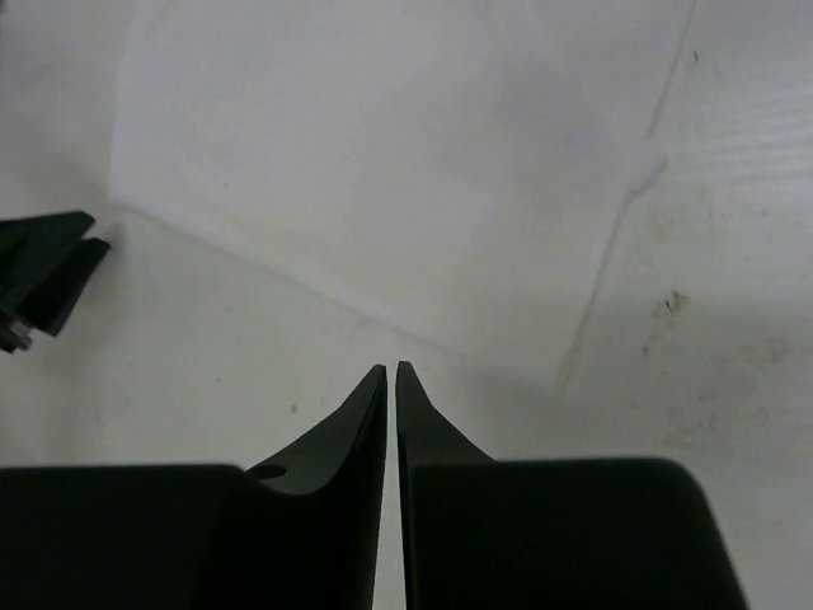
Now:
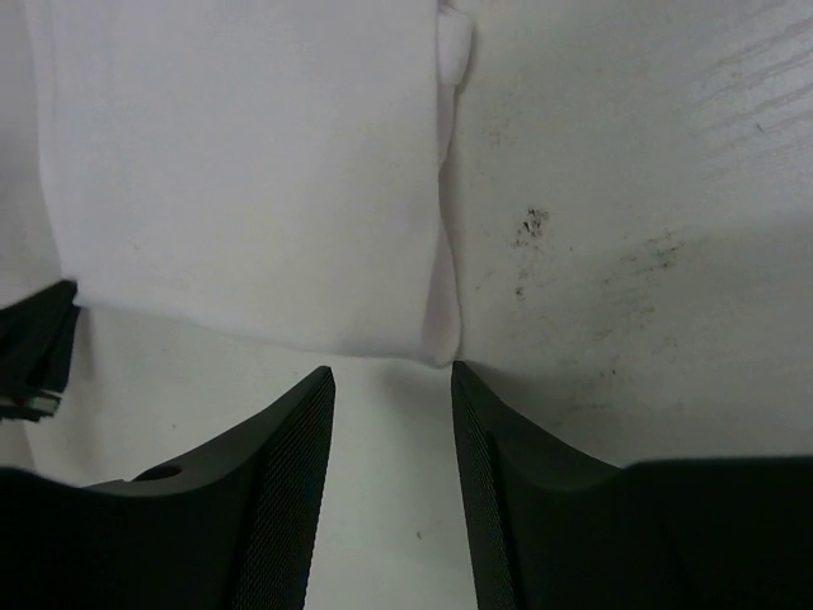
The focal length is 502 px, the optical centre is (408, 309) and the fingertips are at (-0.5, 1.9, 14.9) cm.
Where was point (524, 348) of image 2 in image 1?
[636, 392]
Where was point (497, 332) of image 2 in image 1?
[615, 373]
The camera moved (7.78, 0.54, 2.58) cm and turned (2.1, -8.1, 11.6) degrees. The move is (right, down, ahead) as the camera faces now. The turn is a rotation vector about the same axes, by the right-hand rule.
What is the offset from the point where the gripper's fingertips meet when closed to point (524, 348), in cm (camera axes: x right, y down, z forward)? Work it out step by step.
Match in image 1: (636, 392)
Lens distortion: small
Corrected for the turn = (636, 392) rotated by (-2.1, 8.1, -11.6) degrees = (745, 359)
Disparity in x = 745 - 524 = 221 px
Pixels from centre = 745 - 408 = 337 px
Depth = (focal length * move right - pixels from centre * move ahead) / disparity = (502 * 7.78 - 337 * 2.58) / 221 = (3905.56 - 869.46) / 221 = 3036.1 / 221 = 13.7 cm
Right of the camera = (x - centre x) * depth / focal length = (524 - 408) * 13.7 / 502 = 3.2 cm
Down from the camera = (y - centre y) * depth / focal length = (348 - 309) * 13.7 / 502 = 1.1 cm
From the fingertips = (right, down, depth) - fingertips = (3.2, 1.1, 13.7) - (-0.5, 1.9, 14.9) = (3.7, -0.8, -1.2) cm
If I closed now, would that point be between the fingertips? maybe
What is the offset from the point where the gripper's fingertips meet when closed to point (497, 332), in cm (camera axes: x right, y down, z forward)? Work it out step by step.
Match in image 1: (615, 373)
Lens distortion: small
Corrected for the turn = (615, 373) rotated by (-2.1, 8.1, -11.6) degrees = (716, 343)
Disparity in x = 716 - 497 = 219 px
Pixels from centre = 716 - 408 = 308 px
Depth = (focal length * move right - pixels from centre * move ahead) / disparity = (502 * 7.78 - 308 * 2.58) / 219 = (3905.56 - 794.64) / 219 = 3110.92 / 219 = 14.2 cm
Right of the camera = (x - centre x) * depth / focal length = (497 - 408) * 14.2 / 502 = 2.5 cm
Down from the camera = (y - centre y) * depth / focal length = (332 - 309) * 14.2 / 502 = 0.7 cm
From the fingertips = (right, down, depth) - fingertips = (2.5, 0.7, 14.2) - (-0.5, 1.9, 14.9) = (3.0, -1.2, -0.7) cm
If I closed now, would that point be between the fingertips? maybe
